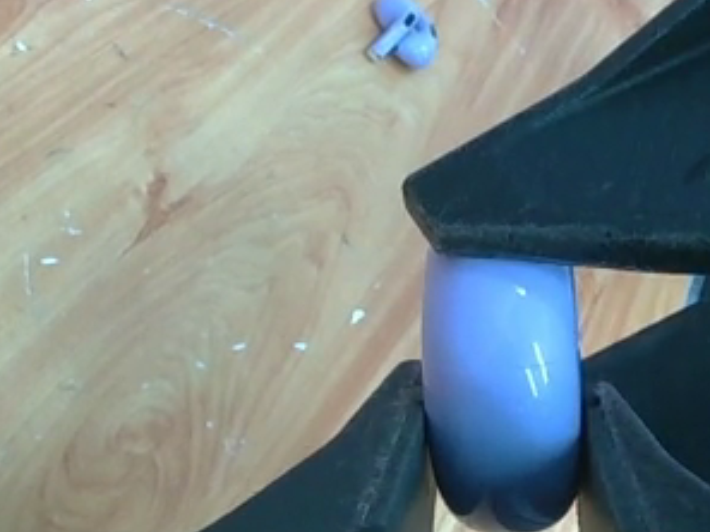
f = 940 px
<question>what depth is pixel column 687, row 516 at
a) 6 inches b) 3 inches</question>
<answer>b</answer>
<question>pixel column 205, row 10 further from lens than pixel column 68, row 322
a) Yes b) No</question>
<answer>a</answer>
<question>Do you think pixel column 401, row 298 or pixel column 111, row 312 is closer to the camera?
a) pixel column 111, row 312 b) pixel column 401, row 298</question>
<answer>a</answer>
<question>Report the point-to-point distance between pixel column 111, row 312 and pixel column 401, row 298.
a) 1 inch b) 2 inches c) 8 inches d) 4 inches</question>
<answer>d</answer>
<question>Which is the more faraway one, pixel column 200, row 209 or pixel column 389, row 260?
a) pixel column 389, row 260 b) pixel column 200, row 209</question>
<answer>a</answer>
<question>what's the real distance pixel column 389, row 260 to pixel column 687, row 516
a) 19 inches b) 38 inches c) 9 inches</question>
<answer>c</answer>
